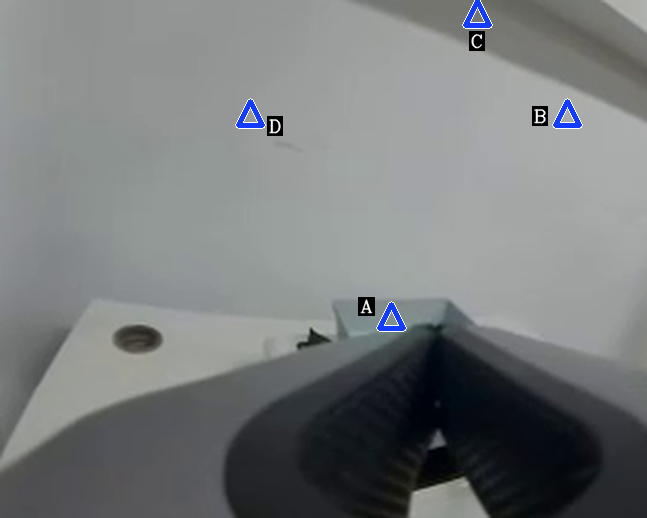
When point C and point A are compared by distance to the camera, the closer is point A.
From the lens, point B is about 673mm away.
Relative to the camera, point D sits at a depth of 583mm.
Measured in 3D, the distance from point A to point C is 590mm.
